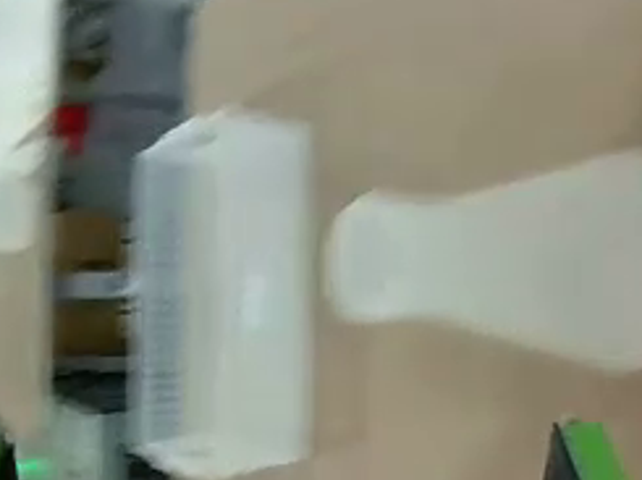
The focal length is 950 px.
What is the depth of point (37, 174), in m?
1.690
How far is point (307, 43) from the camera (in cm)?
78.1
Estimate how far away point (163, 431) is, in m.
0.881
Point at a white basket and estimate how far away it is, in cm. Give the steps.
Pixel: (255, 242)
Endpoints: (222, 111), (222, 476)
Size in the image = 476 − 111 = 365 px
Actual size ≈ 28.2 cm
Distance = focal length × actual size ÷ size in the image = 950 × 28.2 ÷ 365 = 73.4 cm
